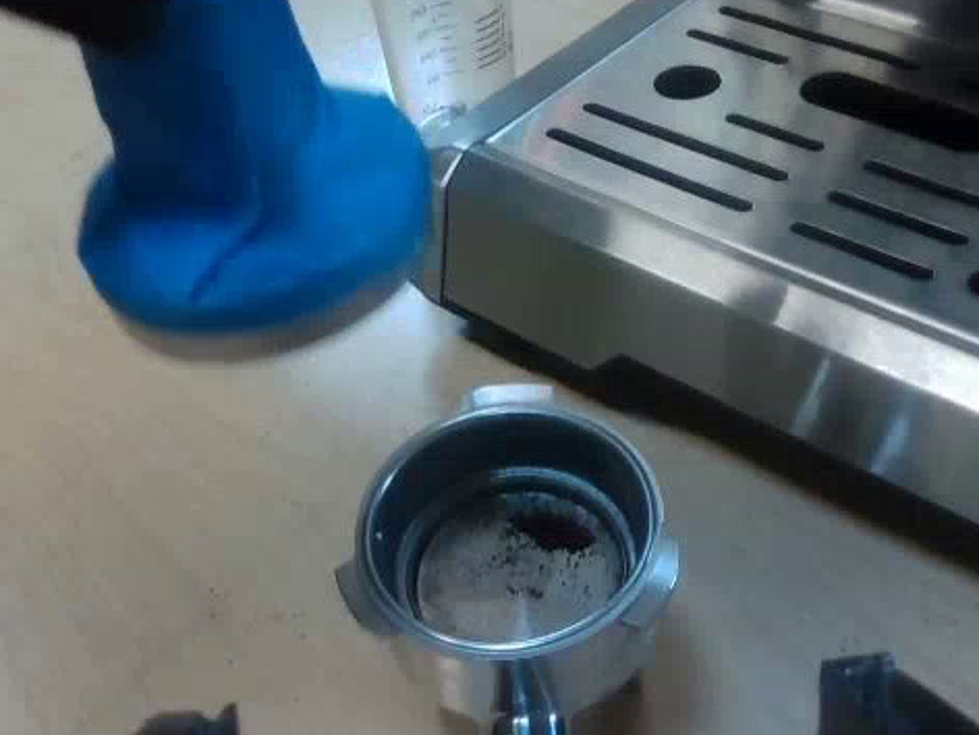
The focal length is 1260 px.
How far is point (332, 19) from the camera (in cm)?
53.6
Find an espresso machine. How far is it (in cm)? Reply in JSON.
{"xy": [822, 241], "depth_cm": 30.7}
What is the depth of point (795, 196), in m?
0.32
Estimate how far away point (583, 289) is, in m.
0.33
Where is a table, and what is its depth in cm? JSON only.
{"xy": [13, 553], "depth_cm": 34.2}
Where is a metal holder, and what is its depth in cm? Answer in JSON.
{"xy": [511, 553], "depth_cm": 26.1}
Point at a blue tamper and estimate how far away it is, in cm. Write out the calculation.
Location: (252, 200)
Edge pixels: (115, 152), (424, 152)
Size in the image = 424 − 115 = 309 px
True size ≈ 4.1 cm
Distance = focal length × true size ÷ size in the image = 1260 × 4.1 ÷ 309 = 16.7 cm
